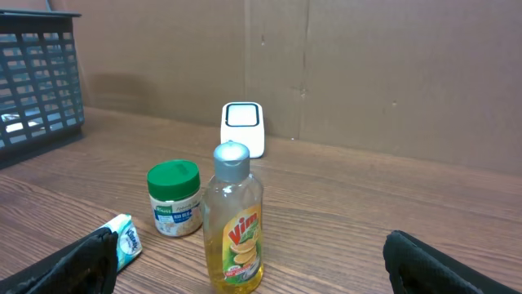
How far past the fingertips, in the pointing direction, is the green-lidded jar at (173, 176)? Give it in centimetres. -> 21.5 cm
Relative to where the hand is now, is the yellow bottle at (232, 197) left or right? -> left
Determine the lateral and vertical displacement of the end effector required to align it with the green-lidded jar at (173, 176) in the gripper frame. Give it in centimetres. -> 10.9 cm to the left; 10.3 cm down
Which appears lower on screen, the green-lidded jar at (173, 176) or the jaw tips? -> the jaw tips
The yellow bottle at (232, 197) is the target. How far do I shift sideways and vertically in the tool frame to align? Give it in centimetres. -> 2.3 cm to the left; 6.4 cm down
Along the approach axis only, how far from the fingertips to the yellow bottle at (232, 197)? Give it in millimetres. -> 117 mm
